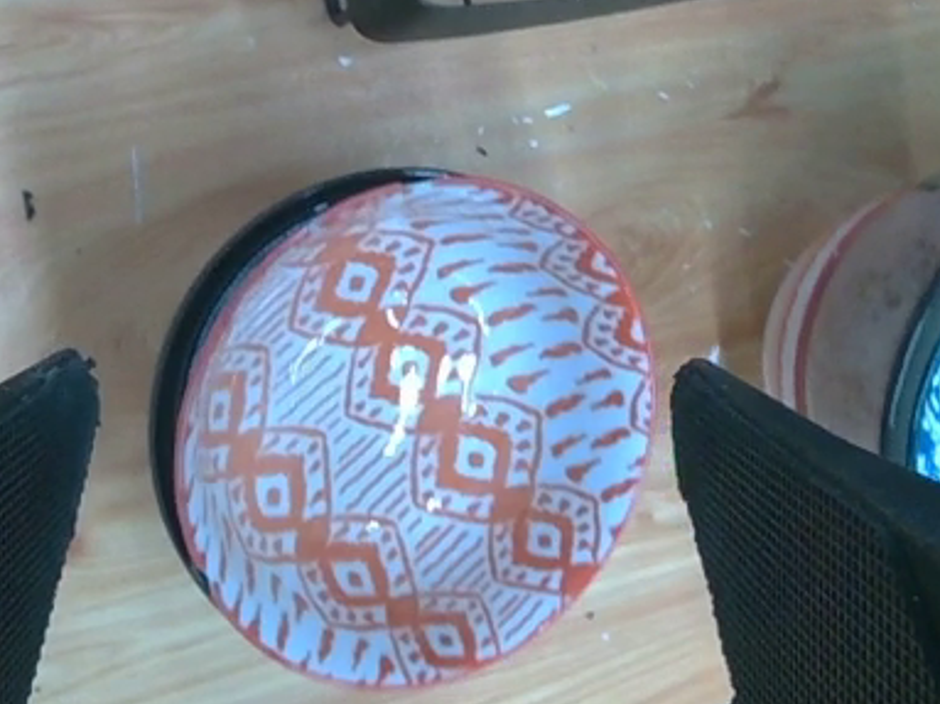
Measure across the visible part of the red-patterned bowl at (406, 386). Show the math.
Physical size ≈ 11.7 cm
Edge pixels: (391, 684), (413, 172)
Size in the image = sqrt((413 - 391)^2 + (684 - 172)^2) = 512 px
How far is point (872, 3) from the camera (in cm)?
36.8
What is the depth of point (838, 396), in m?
0.270
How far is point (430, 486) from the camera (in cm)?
28.3
